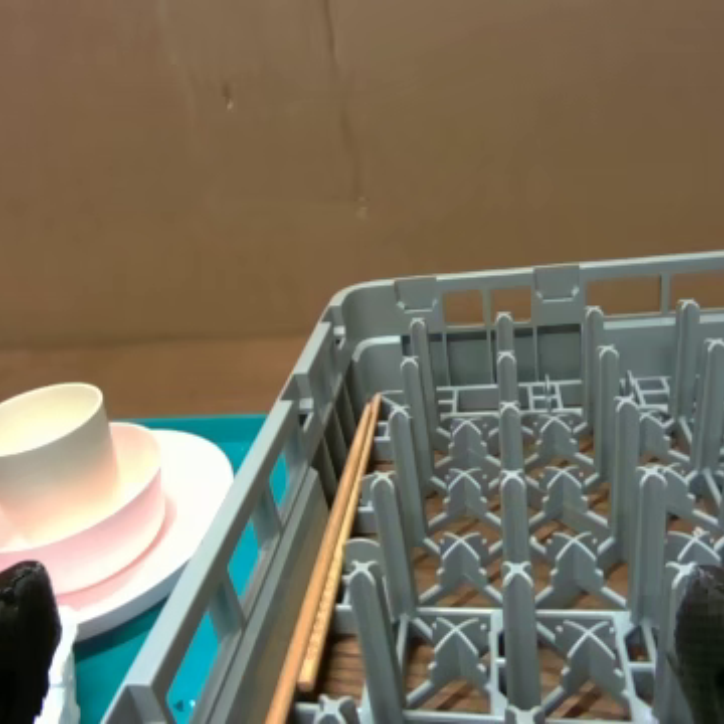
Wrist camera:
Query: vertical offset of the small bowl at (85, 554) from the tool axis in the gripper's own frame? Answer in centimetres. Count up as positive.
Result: -16.2
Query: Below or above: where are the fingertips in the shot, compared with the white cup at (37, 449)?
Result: Below.
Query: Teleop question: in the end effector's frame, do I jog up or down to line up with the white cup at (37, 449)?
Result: down
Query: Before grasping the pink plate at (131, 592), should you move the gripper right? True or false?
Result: False.
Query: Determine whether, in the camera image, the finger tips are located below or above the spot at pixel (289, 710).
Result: Above.
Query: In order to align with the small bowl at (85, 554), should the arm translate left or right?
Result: left
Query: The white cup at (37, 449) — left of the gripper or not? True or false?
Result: True.
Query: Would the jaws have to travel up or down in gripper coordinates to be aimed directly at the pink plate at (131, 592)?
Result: down
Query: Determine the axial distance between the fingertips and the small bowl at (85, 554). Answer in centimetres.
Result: 19.3
